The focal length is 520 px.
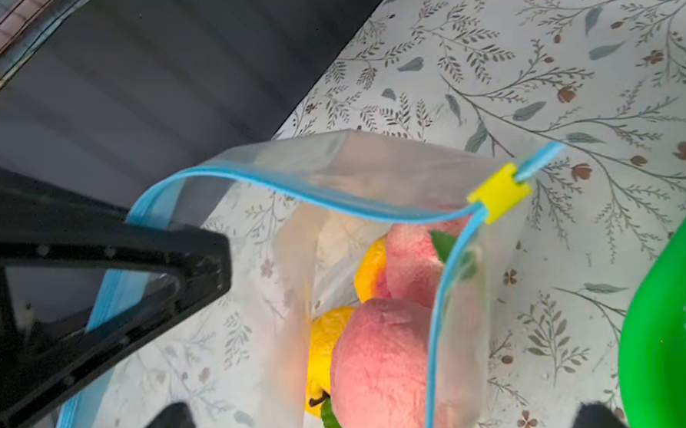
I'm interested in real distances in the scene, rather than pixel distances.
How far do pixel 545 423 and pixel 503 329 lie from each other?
2.47 inches

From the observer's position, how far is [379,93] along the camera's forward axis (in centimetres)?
55.4

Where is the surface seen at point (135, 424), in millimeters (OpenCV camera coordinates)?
(-189, 178, 532)

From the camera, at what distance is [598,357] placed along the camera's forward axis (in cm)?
34.1

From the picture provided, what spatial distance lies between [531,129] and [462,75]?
0.333ft

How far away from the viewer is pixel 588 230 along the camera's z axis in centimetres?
37.3

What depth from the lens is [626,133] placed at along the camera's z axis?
1.260 feet

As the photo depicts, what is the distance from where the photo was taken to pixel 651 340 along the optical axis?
24.5 cm

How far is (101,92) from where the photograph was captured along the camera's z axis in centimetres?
53.7

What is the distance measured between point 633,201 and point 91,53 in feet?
1.647

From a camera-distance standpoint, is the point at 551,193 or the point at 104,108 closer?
the point at 551,193

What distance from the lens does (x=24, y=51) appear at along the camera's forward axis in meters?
0.356

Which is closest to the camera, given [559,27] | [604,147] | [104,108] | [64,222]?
[64,222]

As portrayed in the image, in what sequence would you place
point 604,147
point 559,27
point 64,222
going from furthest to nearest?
point 559,27 > point 604,147 > point 64,222

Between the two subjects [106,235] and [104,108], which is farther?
[104,108]

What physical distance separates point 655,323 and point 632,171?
0.532 feet

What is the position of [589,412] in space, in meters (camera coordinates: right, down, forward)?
(0.043, 0.032, 0.091)

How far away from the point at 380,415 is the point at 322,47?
0.483 metres

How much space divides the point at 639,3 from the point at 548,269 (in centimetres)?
24.5

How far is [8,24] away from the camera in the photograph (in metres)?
0.334

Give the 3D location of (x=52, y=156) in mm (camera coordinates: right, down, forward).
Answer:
(-286, -57, 541)

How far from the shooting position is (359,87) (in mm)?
577

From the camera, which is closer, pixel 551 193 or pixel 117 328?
pixel 117 328
